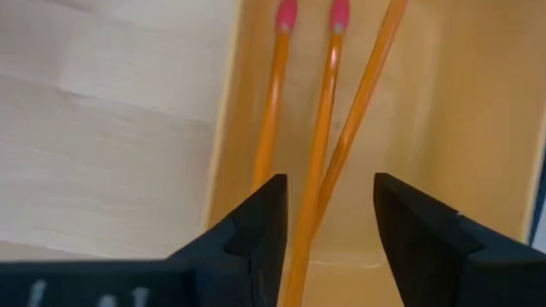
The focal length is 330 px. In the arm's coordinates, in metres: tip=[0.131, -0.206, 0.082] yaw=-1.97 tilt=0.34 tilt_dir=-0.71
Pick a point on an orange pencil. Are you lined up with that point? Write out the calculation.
Orange pencil: pixel (287, 11)
Going straight down, the gripper lands at: (302, 157)
Offset right in the picture ≈ -0.010 m
Offset up in the picture ≈ 0.088 m
Picture right, in the arm's axes = (cos(yaw), sin(yaw)) = (cos(-1.97), sin(-1.97)) = (-0.389, -0.921)
Picture up, in the arm's axes = (-sin(yaw), cos(yaw)) = (0.921, -0.389)
Move = offset right × picture right + offset up × picture up = -0.010 × (-0.389, -0.921) + 0.088 × (0.921, -0.389) = (0.085, -0.025) m
Goal = tip + move = (0.131, -0.206) + (0.085, -0.025) = (0.216, -0.231) m
Distance to move = √(0.085² + (-0.025)²) = 0.089 m
Lined up (within 0.02 m)? 0.089 ≥ 0.02, so no
